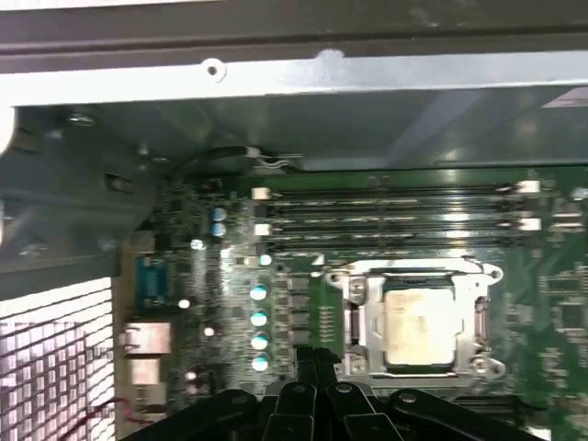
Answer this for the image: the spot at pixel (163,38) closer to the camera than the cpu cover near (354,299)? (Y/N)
Y
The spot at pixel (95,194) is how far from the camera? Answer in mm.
130mm
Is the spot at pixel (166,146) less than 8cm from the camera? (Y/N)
N
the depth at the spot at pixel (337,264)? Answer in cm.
21.7cm
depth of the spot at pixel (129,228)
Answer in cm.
16.7cm
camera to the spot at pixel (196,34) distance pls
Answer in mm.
71mm
